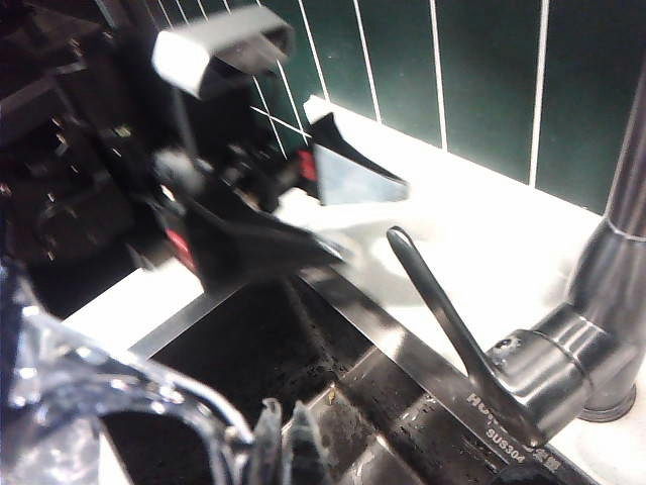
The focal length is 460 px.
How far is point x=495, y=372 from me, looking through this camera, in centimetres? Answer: 19.9 centimetres
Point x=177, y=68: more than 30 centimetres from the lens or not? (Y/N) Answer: N
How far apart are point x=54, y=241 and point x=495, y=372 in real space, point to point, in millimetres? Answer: 281 millimetres
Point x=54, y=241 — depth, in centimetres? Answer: 30.6 centimetres
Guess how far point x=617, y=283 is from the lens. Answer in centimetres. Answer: 18.8 centimetres
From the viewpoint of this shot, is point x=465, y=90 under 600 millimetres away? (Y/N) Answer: Y
